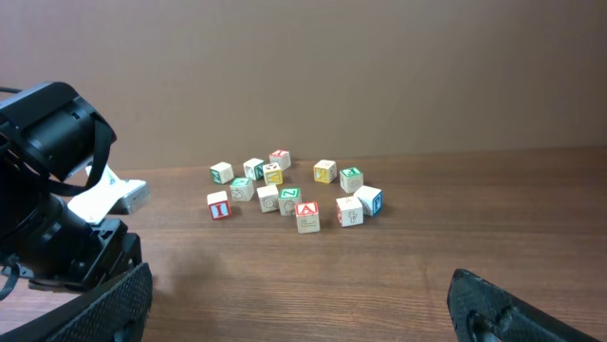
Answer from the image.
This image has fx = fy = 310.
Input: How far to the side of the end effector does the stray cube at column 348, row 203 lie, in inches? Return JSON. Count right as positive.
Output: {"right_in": 2.5}
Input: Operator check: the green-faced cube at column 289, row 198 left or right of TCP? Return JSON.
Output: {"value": "left"}
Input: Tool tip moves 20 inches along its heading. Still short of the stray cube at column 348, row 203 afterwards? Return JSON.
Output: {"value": false}
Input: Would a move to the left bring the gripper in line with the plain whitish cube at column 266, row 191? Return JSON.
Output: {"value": true}
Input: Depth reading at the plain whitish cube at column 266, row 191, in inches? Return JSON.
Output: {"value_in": 18.9}
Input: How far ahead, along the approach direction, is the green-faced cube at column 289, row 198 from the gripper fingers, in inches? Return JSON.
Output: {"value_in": 12.9}
